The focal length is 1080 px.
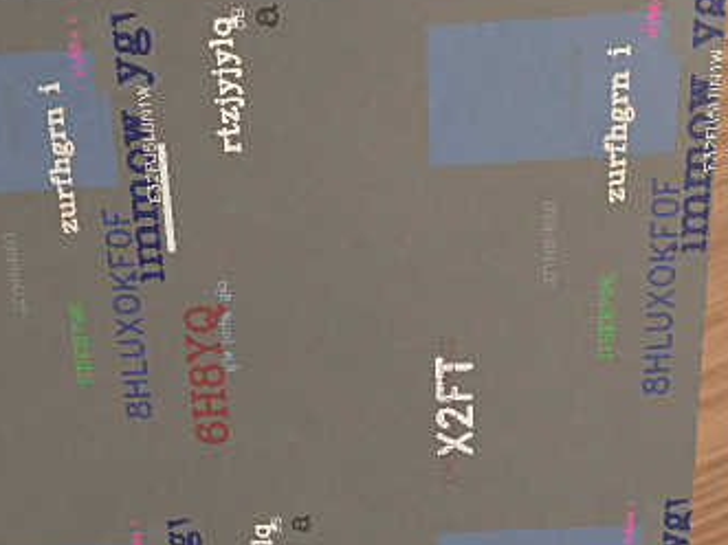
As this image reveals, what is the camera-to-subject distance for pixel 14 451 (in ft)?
0.705

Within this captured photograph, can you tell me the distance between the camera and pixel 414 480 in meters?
0.221

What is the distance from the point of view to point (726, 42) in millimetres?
213

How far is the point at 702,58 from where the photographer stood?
0.199 metres

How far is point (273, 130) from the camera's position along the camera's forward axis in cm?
19.9

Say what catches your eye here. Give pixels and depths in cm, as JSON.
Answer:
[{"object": "book", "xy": [152, 332], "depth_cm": 20.9}]

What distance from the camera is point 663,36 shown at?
19.7 centimetres

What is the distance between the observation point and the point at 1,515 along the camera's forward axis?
0.219m
